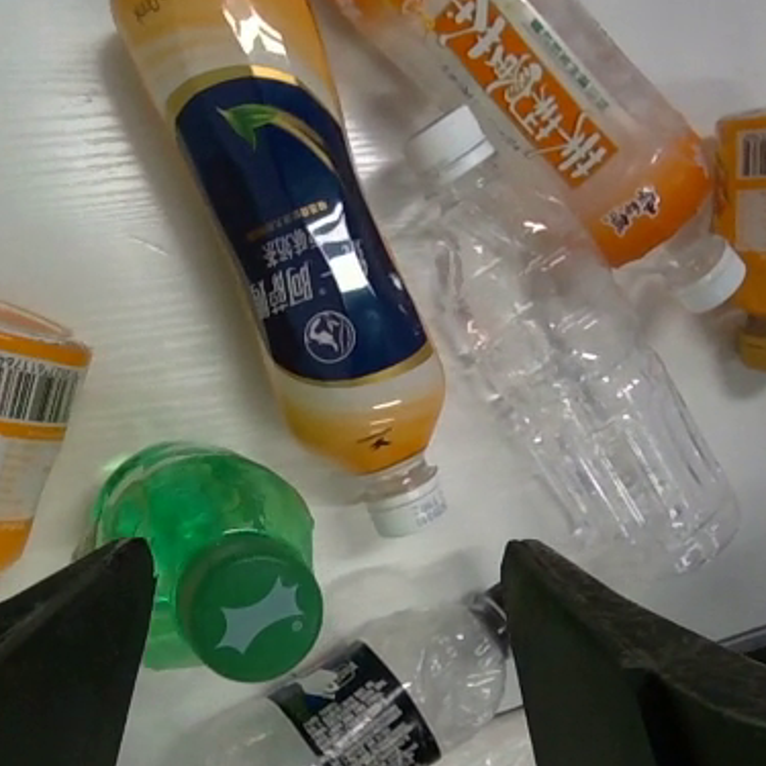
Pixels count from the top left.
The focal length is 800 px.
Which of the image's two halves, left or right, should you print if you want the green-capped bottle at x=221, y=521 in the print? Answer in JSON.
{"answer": "left"}
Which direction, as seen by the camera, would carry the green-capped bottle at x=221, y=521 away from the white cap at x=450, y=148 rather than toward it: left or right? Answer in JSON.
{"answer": "left"}
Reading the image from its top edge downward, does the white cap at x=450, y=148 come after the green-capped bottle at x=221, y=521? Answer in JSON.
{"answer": "no"}
